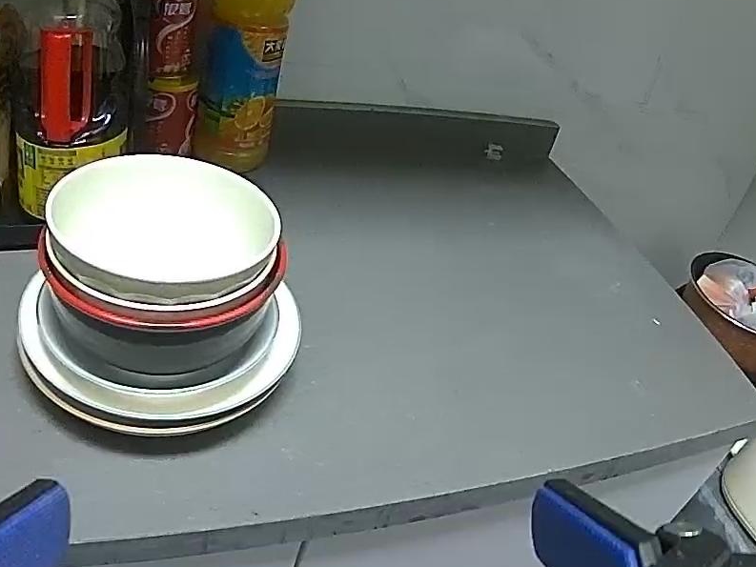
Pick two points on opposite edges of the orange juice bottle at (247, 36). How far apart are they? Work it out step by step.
Actual size ≈ 6.9 cm
Edge pixels: (213, 31), (284, 42)
Apparent size = √((284 − 213)² + (42 − 31)²) = 72 px
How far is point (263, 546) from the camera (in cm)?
43.9
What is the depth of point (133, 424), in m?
0.418
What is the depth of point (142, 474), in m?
0.428
